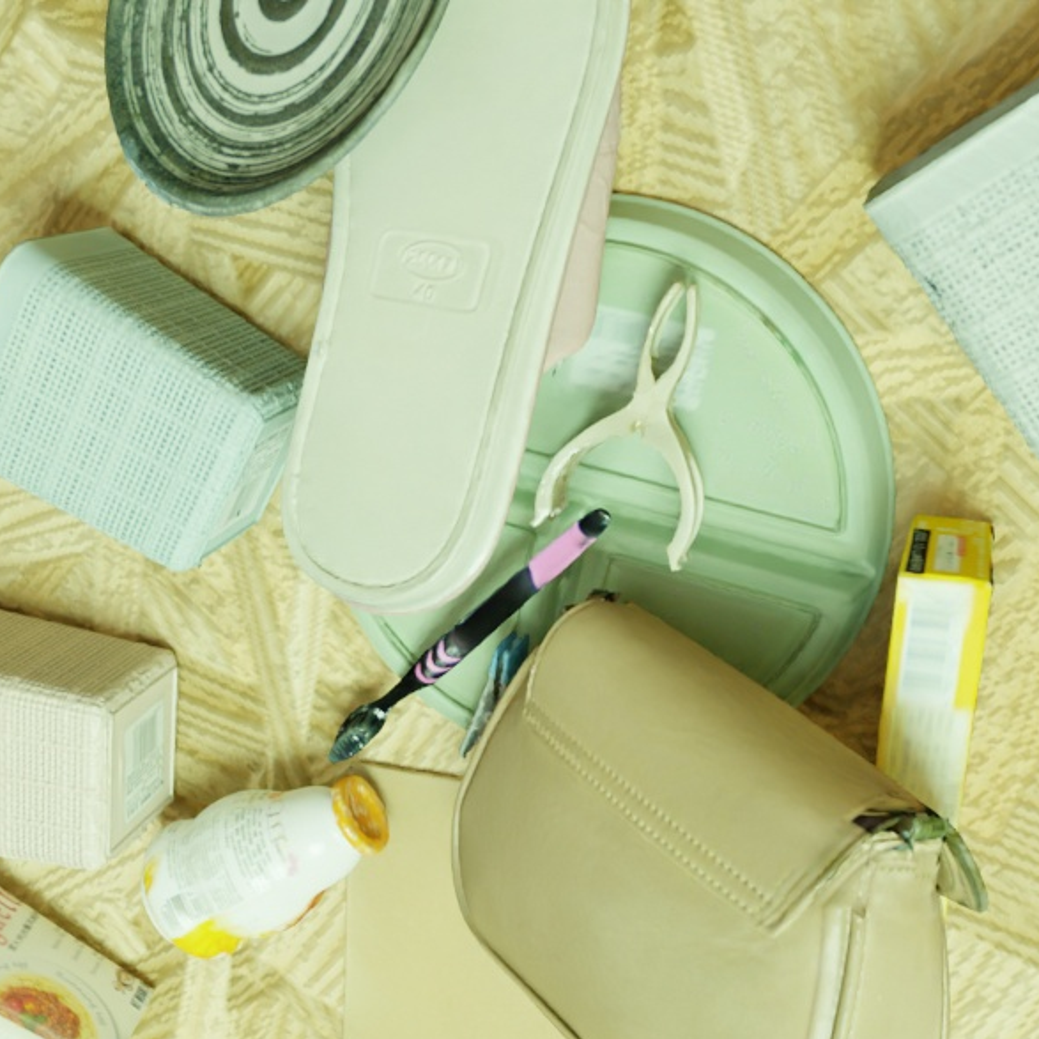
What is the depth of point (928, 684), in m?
0.562
